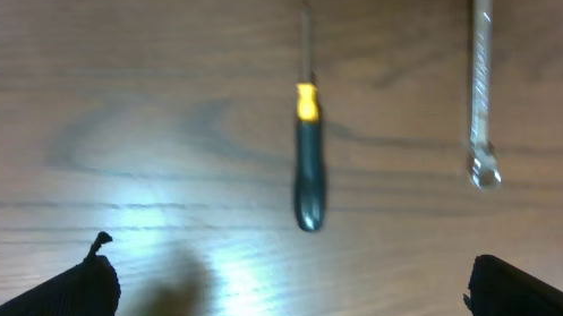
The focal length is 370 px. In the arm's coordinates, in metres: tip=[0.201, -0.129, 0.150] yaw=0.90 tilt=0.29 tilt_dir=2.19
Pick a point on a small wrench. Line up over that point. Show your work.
Small wrench: at (486, 177)
Going straight down, the gripper lands at: (271, 165)
Error right in the image ≈ 0.150 m
Error up in the image ≈ -0.006 m
Image right, in the arm's axes = (cos(yaw), sin(yaw)) = (cos(0.90), sin(0.90)) = (0.622, 0.783)
Image up, in the arm's axes = (-sin(yaw), cos(yaw)) = (-0.783, 0.622)
Move = error right × image right + error up × image up = 0.150 × (0.622, 0.783) + (-0.006) × (-0.783, 0.622) = (0.098, 0.114) m
Target = tip + move = (0.201, -0.129) + (0.098, 0.114) = (0.299, -0.015) m
Length of the move = √(0.098² + 0.114²) = 0.150 m
Lined up before moving (within 0.02 m)? 0.150 ≥ 0.02, so no
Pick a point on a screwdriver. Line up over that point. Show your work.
Screwdriver: at (309, 188)
Going straight down, the gripper lands at: (271, 165)
Error right in the image ≈ 0.025 m
Error up in the image ≈ -0.012 m
Image right, in the arm's axes = (cos(yaw), sin(yaw)) = (cos(0.90), sin(0.90)) = (0.622, 0.783)
Image up, in the arm's axes = (-sin(yaw), cos(yaw)) = (-0.783, 0.622)
Move = error right × image right + error up × image up = 0.025 × (0.622, 0.783) + (-0.012) × (-0.783, 0.622) = (0.025, 0.012) m
Target = tip + move = (0.201, -0.129) + (0.025, 0.012) = (0.226, -0.117) m
Length of the move = √(0.025² + 0.012²) = 0.028 m
Lined up before moving (within 0.02 m)? 0.028 ≥ 0.02, so no
